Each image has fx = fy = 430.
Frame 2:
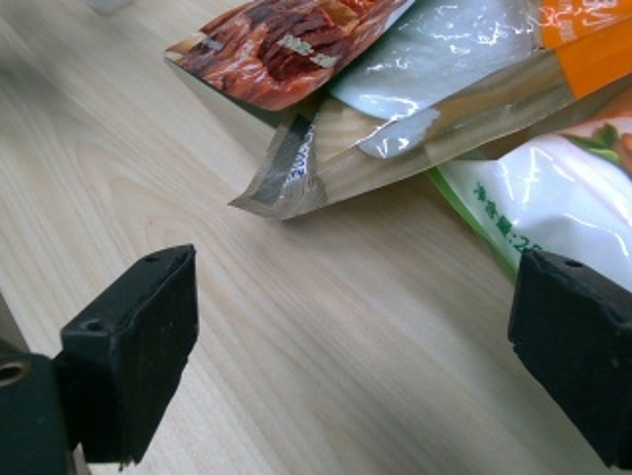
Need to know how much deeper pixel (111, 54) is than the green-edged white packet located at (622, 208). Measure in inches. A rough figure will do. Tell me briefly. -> About 7 in further away.
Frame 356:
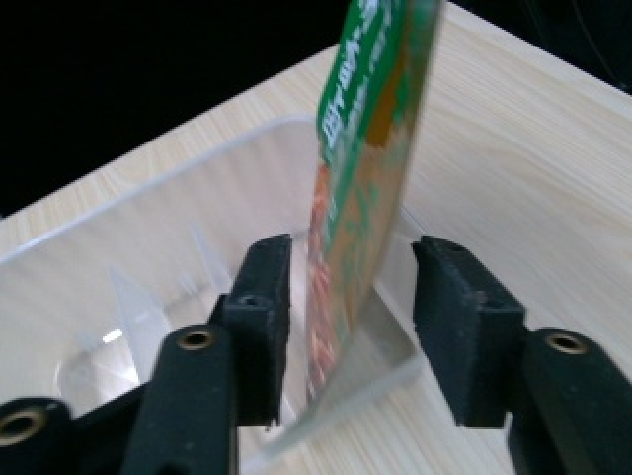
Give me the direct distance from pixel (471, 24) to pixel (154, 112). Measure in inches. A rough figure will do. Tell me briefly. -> About 19 in.
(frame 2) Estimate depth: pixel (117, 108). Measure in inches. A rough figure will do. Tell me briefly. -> Roughly 10 in from the viewpoint.
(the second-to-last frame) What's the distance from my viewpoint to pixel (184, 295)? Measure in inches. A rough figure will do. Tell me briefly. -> Close to 3 in.
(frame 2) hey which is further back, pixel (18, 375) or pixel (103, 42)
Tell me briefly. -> Pixel (103, 42), by depth.
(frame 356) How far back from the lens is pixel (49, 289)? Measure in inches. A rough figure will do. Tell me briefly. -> Looks like 10 in.
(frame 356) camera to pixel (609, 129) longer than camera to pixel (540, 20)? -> nope
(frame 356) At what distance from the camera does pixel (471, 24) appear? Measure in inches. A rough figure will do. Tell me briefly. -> About 16 in.
